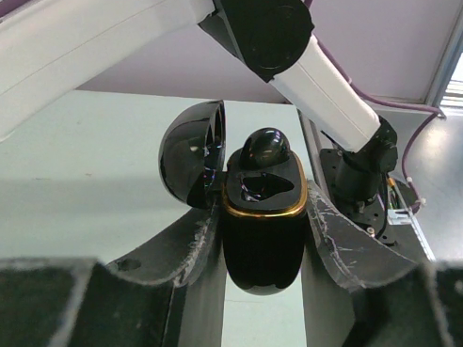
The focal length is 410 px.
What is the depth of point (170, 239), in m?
0.09
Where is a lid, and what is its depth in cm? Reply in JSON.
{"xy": [193, 141], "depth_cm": 10.0}
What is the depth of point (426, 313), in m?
0.03
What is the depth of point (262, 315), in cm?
42.0
